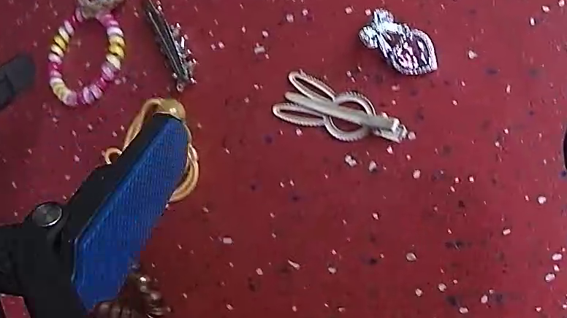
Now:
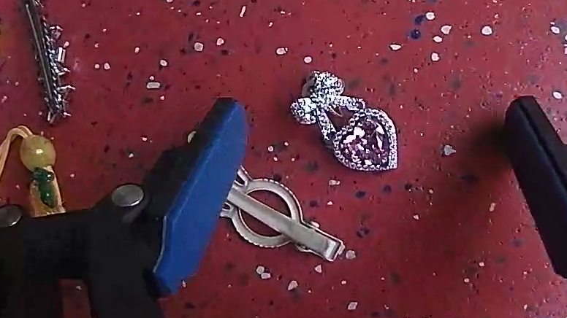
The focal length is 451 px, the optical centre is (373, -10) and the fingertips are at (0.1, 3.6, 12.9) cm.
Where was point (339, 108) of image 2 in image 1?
[392, 33]
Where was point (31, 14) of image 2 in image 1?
[155, 21]
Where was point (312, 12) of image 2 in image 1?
out of view
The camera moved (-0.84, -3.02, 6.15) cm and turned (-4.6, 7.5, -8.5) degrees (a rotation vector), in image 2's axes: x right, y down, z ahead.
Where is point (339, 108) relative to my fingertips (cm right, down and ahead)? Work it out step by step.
Same point in image 1: (392, 33)
Lens distortion: small
Without the rotation = (392, 33) rotated by (4.6, -7.5, 8.5) degrees = (329, -5)
Shift in y = -5 - 108 = -113 px
Pixels from centre = -5 - (-10) = 5 px
Depth = (focal length · move down - pixels from centre · move ahead) / shift = (451 · (-3.02) - 5 · 6.15) / (-113) = (-1362.02 - 30.75) / (-113) = -1392.77 / (-113) = 12.3 cm
Right of the camera = (x - centre x) · depth / focal length = (339 - 373) · 12.3 / 451 = -0.9 cm
Down from the camera = (y - centre y) · depth / focal length = (108 - (-10)) · 12.3 / 451 = 3.2 cm
Offset = (right, down, depth) - fingertips = (-0.9, 3.2, 12.3) - (0.1, 3.6, 12.9) = (-1.0, -0.4, -0.6) cm
Would the fingertips close on that exact spot? yes
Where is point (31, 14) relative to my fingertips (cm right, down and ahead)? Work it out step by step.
Same point in image 1: (155, 21)
Lens distortion: too large to triangulate
Depth by eye ≈ 14.0 cm
Right of the camera ≈ -13.5 cm
Down from the camera ≈ 1.0 cm
Offset = (right, down, depth) - fingertips = (-13.5, 1.0, 14.0) - (0.1, 3.6, 12.9) = (-13.6, -2.6, 1.1) cm
Would the fingertips close on that exact spot? no
